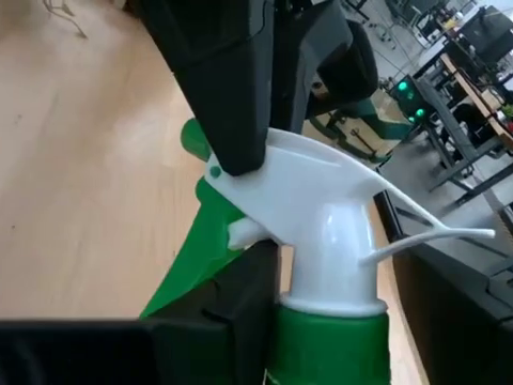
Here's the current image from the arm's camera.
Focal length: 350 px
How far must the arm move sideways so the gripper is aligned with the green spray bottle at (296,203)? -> From here, 1.4 cm to the left.
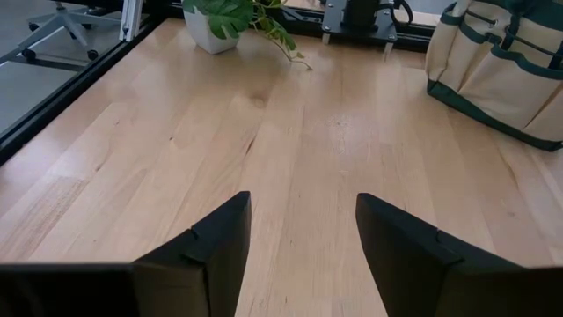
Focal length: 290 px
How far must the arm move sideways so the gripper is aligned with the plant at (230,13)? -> From here, 7.3 cm to the left.
